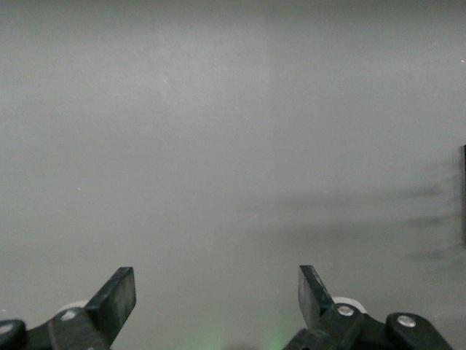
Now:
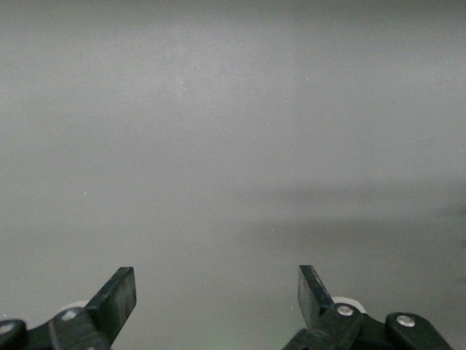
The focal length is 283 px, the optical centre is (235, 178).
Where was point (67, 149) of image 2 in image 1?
[61, 147]
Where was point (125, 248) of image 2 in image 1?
[118, 239]
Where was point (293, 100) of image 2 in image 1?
[269, 94]
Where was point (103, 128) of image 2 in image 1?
[94, 127]
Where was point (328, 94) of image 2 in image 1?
[301, 88]
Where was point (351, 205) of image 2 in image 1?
[326, 190]
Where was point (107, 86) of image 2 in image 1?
[97, 87]
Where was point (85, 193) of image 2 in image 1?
[79, 188]
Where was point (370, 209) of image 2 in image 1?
[345, 193]
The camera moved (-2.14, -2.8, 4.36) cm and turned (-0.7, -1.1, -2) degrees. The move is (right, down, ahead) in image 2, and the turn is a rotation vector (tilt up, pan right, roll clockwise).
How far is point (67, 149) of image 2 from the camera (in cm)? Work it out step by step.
In image 1: (61, 147)
Lens distortion: small
Corrected for the turn = (61, 147) rotated by (0.7, 1.1, 2) degrees = (69, 138)
Shift in y = 138 - 149 = -11 px
Pixels from centre = 138 - 178 = -40 px
Depth = (focal length * move down - pixels from centre * move ahead) / shift = (283 * (-2.8) - (-40) * 4.36) / (-11) = (-792.4 - (-174.4)) / (-11) = -618 / (-11) = 56.2 cm
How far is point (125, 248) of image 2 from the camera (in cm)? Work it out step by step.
In image 1: (118, 239)
Lens distortion: small
Corrected for the turn = (118, 239) rotated by (0.7, 1.1, 2) degrees = (123, 231)
Shift in y = 231 - 248 = -17 px
Pixels from centre = 231 - 178 = 53 px
Depth = (focal length * move down - pixels from centre * move ahead) / shift = (283 * (-2.8) - 53 * 4.36) / (-17) = (-792.4 - 231.08) / (-17) = -1023.48 / (-17) = 60.2 cm
